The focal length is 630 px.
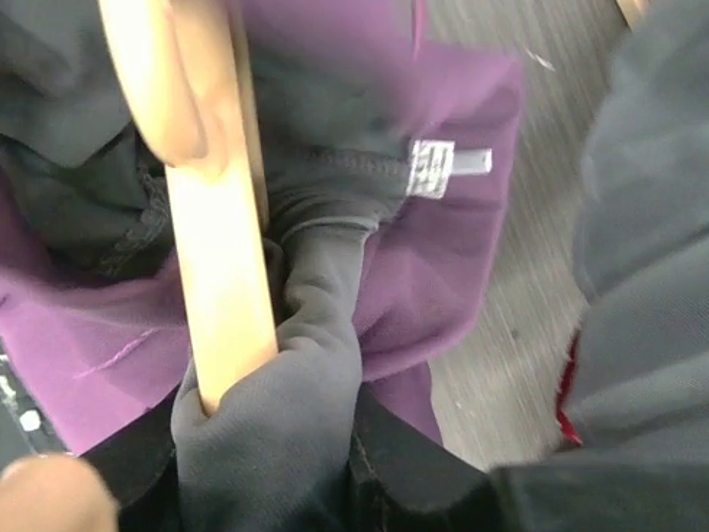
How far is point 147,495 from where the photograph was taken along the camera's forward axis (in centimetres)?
6.4

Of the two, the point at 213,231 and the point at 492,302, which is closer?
the point at 213,231

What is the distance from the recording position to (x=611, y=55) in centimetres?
49.2

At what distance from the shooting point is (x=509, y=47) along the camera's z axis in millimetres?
475

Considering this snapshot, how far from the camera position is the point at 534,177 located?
487 mm

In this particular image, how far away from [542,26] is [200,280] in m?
0.450

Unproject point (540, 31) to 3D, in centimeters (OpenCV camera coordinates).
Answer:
(13.3, -17.0, 47.9)

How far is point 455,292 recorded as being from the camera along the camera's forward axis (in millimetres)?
175

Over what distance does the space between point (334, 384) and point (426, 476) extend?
0.094ft

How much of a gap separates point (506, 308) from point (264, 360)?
412 mm

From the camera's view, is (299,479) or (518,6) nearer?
(299,479)

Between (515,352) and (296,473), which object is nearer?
(296,473)

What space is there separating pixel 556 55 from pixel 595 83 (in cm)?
3.7

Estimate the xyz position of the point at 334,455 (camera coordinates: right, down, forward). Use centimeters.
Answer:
(-0.3, 3.0, 9.7)

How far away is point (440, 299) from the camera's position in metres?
0.173

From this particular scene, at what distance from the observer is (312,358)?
4.02 inches

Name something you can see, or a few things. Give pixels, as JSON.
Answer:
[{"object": "wooden hanger", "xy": [216, 270]}]

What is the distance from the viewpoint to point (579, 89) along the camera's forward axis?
0.489 meters
